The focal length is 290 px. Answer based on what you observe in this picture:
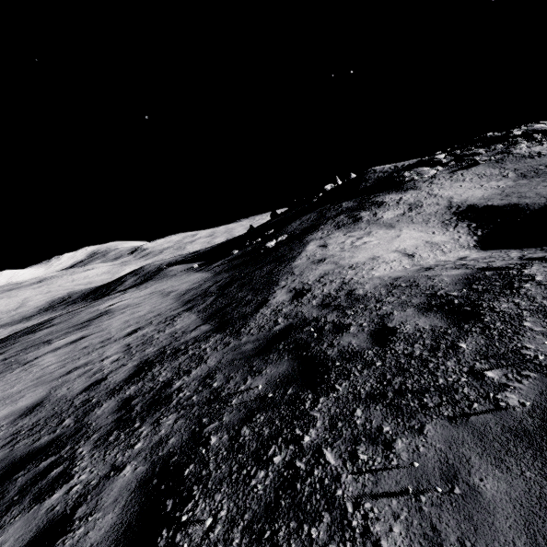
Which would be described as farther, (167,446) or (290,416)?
(167,446)

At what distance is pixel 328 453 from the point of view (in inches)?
92.6

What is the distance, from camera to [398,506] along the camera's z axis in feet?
5.84

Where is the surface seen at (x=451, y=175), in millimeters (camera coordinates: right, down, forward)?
(13647, -7499, 23033)

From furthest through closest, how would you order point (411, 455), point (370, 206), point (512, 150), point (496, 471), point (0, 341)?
point (512, 150) > point (370, 206) > point (0, 341) > point (411, 455) > point (496, 471)

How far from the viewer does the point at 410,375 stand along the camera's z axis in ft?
9.87

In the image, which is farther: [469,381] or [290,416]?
[290,416]

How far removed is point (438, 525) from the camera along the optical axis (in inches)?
63.4

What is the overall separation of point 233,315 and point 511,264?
20.2 ft

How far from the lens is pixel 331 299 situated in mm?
6683

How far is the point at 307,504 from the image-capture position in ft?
6.50

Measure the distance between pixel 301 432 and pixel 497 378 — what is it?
1.77 meters

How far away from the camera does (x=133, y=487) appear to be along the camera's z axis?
272 centimetres

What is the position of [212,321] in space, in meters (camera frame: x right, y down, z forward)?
(-1.73, 1.37, 8.22)

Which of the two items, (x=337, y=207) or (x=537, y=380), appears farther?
(x=337, y=207)

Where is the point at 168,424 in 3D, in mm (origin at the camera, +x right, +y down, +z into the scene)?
(-1318, 1896, 3646)

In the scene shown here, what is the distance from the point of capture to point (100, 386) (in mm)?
5847

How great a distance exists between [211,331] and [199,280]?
478 inches

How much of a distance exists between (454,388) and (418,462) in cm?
90

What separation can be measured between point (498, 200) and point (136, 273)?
7626cm

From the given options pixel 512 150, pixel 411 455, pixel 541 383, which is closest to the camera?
pixel 411 455

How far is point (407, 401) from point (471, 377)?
0.63 meters

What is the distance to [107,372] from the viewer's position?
6.64 metres
